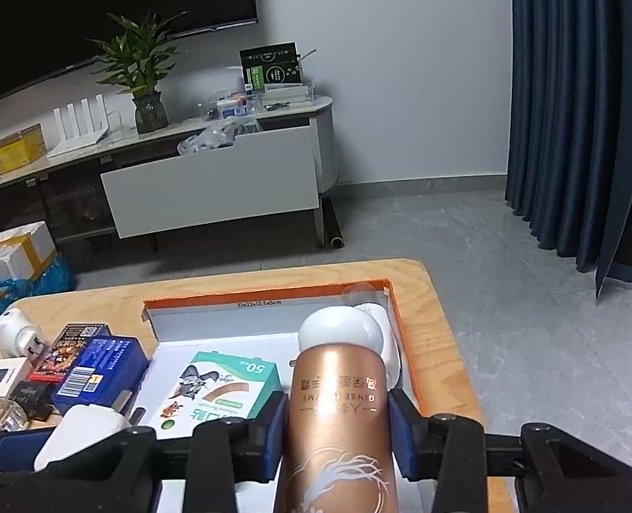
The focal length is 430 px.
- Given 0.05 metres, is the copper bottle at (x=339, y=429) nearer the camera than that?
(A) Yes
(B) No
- (B)
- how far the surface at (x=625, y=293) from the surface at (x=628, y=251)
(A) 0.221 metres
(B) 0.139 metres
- (B)
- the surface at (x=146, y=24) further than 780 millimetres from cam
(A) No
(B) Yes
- (B)
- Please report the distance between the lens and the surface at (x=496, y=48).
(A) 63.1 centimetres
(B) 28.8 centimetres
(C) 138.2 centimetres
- (C)
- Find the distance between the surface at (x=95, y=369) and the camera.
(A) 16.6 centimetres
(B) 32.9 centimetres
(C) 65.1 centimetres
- (B)
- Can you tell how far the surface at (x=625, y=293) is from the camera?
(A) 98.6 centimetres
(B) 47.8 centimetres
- (A)
